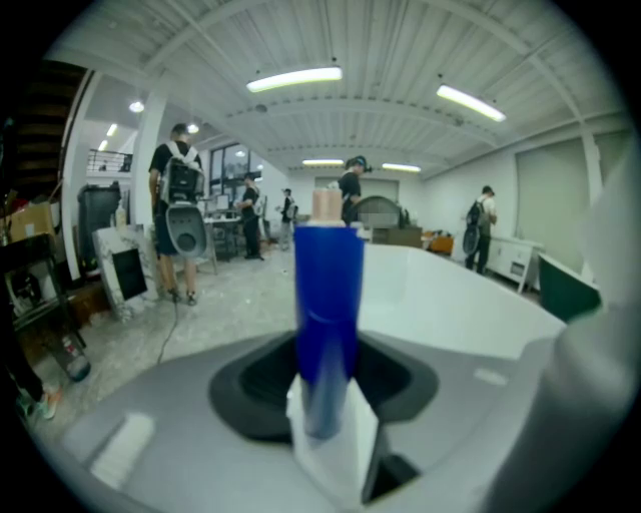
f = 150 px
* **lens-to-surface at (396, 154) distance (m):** 3.51
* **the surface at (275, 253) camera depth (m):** 3.11
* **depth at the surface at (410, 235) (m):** 1.69
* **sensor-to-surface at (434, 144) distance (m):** 2.75
